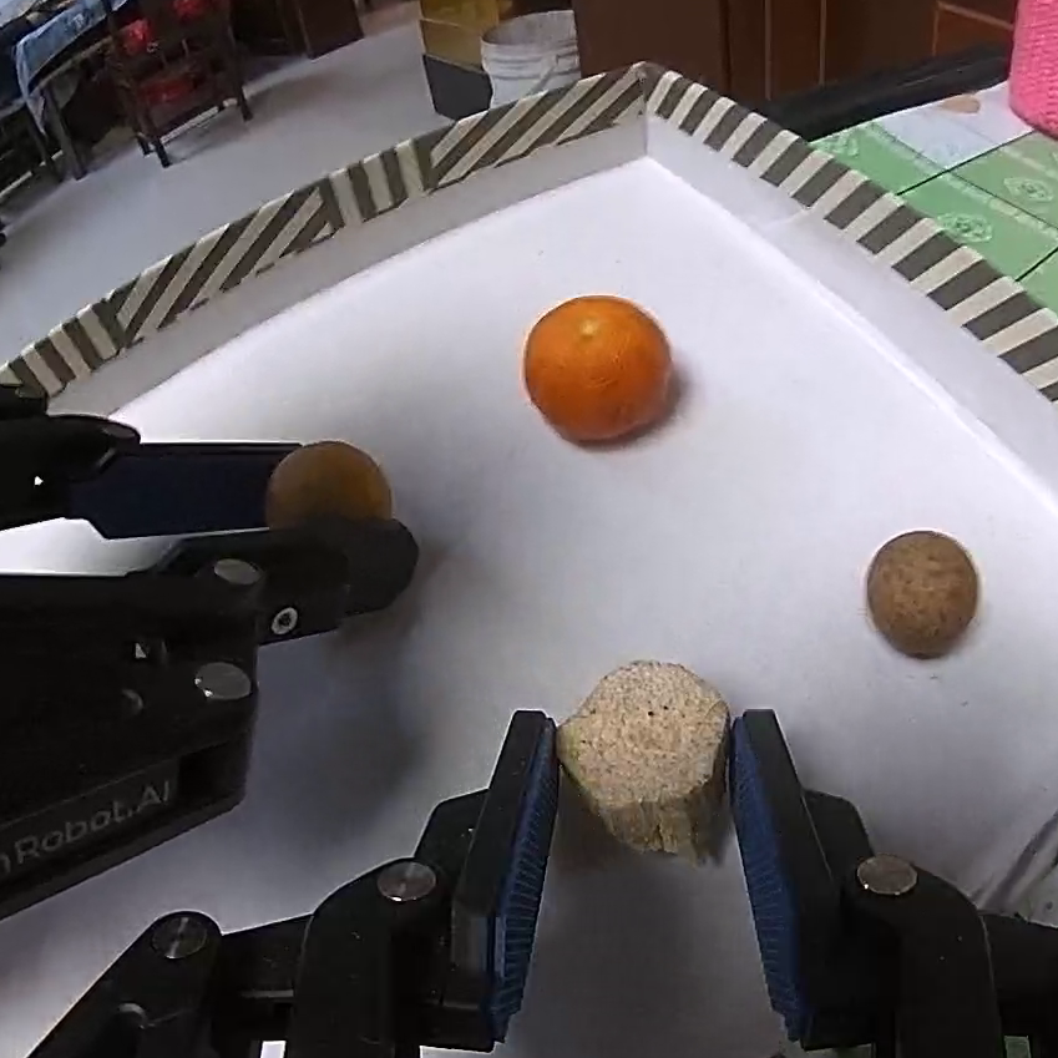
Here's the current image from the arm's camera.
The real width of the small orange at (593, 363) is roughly 3 centimeters.
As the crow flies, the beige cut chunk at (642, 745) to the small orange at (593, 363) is 8 centimeters.
